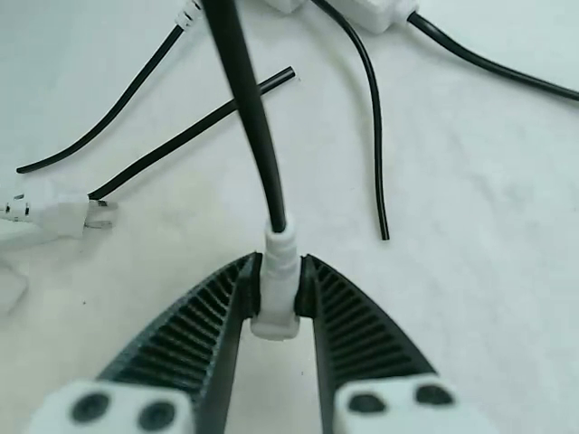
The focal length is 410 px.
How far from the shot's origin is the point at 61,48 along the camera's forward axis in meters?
0.255

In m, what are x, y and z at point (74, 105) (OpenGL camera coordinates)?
(-0.131, 0.066, -0.241)

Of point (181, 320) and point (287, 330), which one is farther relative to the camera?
point (287, 330)

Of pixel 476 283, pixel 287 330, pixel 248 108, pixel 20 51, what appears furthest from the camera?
pixel 20 51

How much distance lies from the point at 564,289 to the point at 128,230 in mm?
199

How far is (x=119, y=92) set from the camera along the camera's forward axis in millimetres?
235

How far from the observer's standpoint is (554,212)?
0.539 ft

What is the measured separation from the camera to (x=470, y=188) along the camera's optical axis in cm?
17.4

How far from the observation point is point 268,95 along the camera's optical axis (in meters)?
0.210

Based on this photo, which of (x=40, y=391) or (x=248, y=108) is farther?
(x=40, y=391)

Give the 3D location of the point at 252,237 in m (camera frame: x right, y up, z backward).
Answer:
(-0.022, -0.010, -0.194)

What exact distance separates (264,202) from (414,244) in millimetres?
72

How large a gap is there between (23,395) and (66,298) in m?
0.052

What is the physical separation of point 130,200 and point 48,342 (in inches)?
3.26

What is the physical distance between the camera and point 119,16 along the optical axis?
0.249 m

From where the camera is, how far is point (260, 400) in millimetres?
176

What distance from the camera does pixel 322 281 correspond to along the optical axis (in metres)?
0.122
